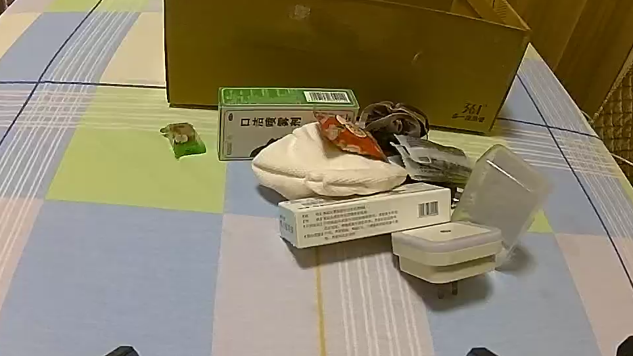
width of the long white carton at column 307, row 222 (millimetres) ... 29
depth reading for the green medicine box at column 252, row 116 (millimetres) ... 386
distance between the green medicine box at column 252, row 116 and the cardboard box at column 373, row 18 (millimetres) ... 135
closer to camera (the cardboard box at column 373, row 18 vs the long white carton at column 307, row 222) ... long white carton
